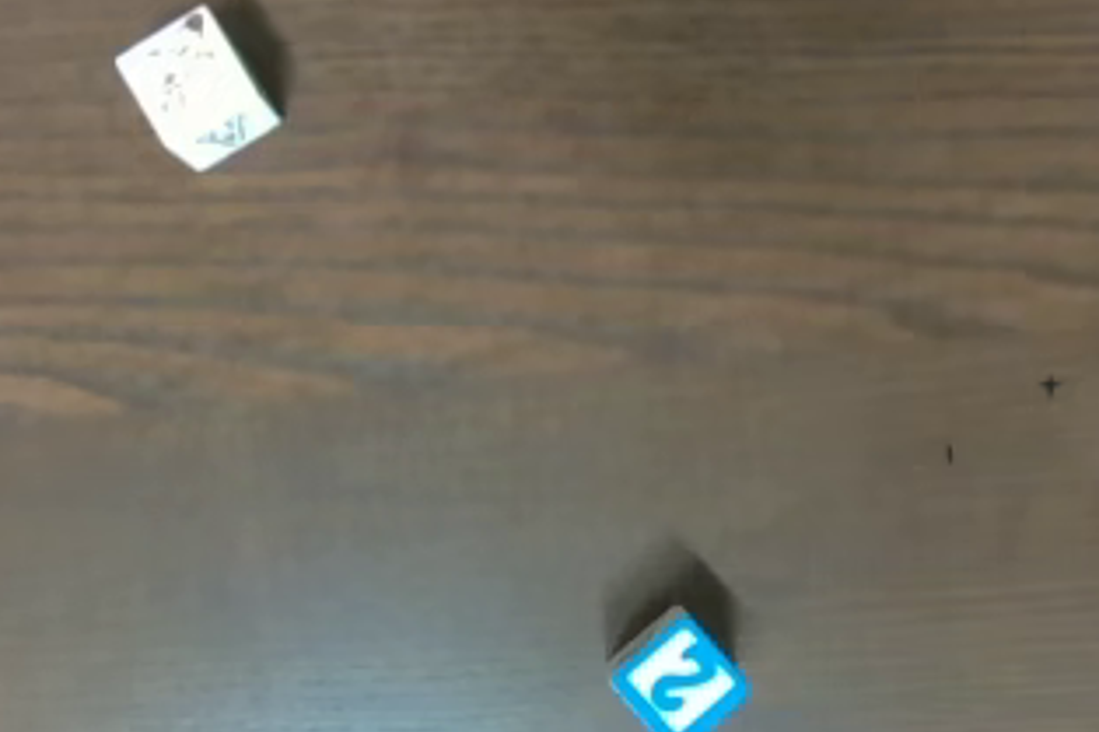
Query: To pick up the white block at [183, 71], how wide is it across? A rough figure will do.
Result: Somewhere near 0.03 meters.
